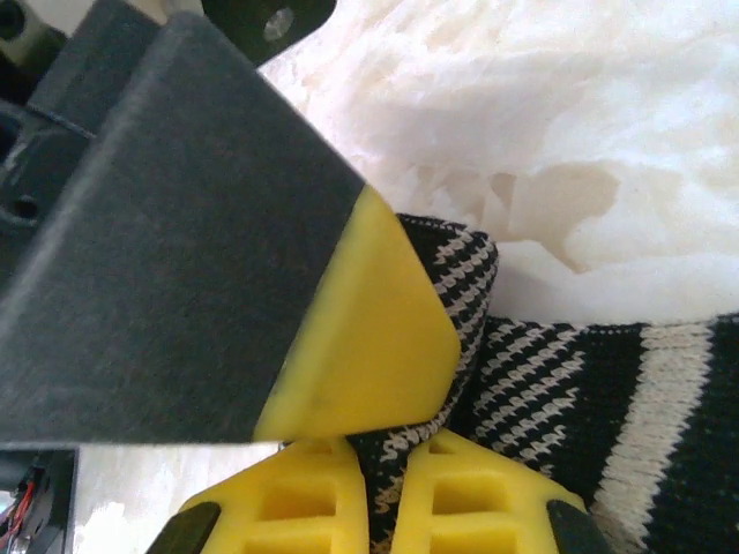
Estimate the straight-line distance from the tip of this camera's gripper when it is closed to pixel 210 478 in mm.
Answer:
120

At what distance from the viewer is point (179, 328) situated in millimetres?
50

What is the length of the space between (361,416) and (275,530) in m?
0.02

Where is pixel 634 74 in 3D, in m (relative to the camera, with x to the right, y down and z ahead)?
(0.068, -0.053, 0.116)

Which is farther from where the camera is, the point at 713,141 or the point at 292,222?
the point at 713,141

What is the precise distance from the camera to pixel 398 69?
0.21 meters

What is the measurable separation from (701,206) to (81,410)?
0.365 ft

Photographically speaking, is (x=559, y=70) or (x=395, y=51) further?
(x=395, y=51)

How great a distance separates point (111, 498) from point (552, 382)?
260 millimetres

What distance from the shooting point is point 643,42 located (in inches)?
4.63

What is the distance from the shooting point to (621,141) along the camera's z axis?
0.11 metres

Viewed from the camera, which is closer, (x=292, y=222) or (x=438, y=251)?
(x=292, y=222)

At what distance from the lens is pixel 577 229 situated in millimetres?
110

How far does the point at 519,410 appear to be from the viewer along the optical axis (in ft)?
0.31

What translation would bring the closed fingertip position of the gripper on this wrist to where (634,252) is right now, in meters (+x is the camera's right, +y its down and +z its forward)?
(0.057, -0.042, 0.004)

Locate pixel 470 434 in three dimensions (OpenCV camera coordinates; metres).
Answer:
(0.022, 0.034, 0.100)

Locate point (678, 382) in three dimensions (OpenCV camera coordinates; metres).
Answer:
(0.053, 0.017, 0.078)

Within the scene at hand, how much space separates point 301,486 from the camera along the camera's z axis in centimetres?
7.1

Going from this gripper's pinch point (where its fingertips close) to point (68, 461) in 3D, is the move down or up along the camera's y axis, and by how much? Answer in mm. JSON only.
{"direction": "down", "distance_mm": 96}

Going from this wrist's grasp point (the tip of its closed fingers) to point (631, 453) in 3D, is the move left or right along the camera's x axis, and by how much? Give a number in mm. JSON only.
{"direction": "right", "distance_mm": 45}

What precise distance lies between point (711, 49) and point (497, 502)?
111 millimetres

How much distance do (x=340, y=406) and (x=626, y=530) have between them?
0.06 m

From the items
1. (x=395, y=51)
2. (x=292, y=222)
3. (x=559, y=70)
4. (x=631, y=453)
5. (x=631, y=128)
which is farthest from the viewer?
(x=395, y=51)

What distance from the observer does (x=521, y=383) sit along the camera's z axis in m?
0.10

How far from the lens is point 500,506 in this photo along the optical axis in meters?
0.06

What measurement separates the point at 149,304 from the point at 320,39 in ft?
1.02

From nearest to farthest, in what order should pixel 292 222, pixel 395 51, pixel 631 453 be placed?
pixel 292 222 → pixel 631 453 → pixel 395 51
